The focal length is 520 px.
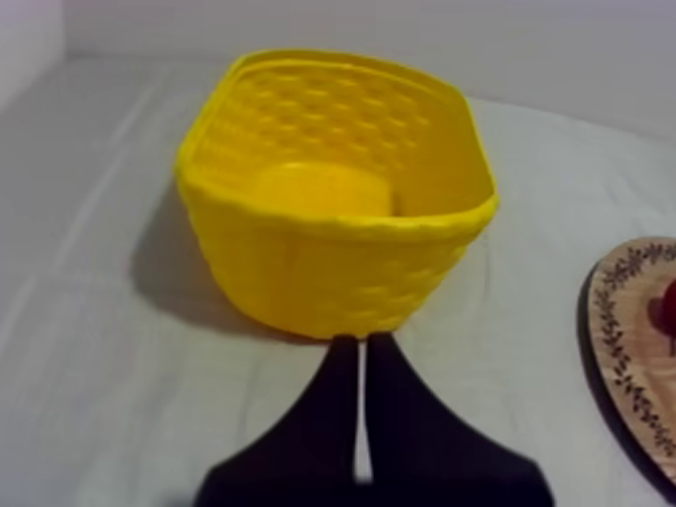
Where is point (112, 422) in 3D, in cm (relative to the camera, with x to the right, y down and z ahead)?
(-13.8, 10.3, 28.5)

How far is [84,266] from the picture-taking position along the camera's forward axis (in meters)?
0.385

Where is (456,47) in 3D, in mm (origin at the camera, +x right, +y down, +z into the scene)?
(163, -286, 672)

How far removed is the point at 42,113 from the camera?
0.575 m

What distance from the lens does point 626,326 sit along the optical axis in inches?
14.71

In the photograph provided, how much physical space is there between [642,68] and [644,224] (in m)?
0.299

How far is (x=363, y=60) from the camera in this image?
44.9 cm

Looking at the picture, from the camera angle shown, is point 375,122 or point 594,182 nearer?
point 375,122

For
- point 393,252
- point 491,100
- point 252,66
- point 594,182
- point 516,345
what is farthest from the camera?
point 491,100

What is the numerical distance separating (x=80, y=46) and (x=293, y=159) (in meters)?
0.470

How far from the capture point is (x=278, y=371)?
1.083 ft

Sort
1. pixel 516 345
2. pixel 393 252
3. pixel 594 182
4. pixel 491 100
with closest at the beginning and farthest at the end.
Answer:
1. pixel 393 252
2. pixel 516 345
3. pixel 594 182
4. pixel 491 100

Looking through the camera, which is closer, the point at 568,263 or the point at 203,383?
the point at 203,383

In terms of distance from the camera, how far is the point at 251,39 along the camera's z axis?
68.1 cm

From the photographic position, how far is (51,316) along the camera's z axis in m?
0.342

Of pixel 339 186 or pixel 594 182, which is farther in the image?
pixel 594 182

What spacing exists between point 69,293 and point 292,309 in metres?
0.180

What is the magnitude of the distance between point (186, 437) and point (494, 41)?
2.068ft

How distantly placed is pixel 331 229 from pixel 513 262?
9.14 inches

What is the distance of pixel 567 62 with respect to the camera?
0.663 metres

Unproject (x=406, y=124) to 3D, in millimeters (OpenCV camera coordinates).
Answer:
(62, -117, 463)

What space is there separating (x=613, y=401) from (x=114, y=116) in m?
0.597

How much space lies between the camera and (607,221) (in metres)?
0.507
